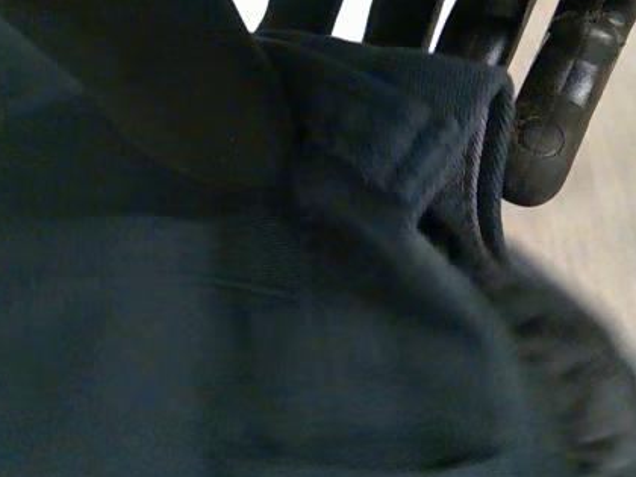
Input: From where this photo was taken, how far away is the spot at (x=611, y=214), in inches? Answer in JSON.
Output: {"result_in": 23.8}
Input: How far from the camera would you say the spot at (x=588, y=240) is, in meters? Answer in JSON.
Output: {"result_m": 0.615}
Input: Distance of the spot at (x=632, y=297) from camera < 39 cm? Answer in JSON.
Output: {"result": false}
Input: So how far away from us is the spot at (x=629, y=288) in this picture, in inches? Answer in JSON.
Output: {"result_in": 23.1}
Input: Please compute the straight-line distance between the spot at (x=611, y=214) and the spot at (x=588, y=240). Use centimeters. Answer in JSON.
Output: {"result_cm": 3.5}
